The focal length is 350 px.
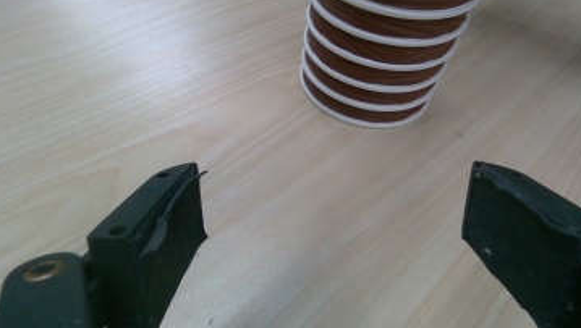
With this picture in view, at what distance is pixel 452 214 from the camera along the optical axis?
0.178 meters

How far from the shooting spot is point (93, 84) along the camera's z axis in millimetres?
217

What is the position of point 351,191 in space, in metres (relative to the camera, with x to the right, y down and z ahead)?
(0.032, 0.014, 0.182)

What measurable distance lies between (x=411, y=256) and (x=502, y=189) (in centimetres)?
9.0

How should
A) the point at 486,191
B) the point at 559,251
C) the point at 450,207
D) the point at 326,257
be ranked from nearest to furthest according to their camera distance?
1. the point at 559,251
2. the point at 486,191
3. the point at 326,257
4. the point at 450,207

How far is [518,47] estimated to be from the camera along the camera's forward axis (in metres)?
0.283

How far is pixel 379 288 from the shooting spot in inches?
5.98

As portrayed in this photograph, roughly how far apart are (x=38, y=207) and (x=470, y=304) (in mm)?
200

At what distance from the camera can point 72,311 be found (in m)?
0.052

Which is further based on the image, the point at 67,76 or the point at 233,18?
the point at 233,18

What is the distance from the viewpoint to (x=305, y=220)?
17.0 cm

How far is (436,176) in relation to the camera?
192 mm

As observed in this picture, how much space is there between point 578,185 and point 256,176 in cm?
18.3

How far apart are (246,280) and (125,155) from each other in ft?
0.309

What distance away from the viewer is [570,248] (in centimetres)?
6.3

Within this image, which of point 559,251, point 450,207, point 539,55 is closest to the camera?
point 559,251

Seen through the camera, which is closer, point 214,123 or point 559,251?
point 559,251

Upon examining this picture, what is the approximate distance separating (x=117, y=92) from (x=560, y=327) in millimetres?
229

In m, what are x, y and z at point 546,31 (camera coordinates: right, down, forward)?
(0.227, -0.118, 0.303)

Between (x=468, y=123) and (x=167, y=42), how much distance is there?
21.3 cm

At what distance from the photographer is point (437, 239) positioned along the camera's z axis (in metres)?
0.168

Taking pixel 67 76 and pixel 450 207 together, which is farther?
pixel 67 76

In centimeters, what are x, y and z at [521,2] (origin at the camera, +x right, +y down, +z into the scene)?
(22.7, -15.9, 33.5)
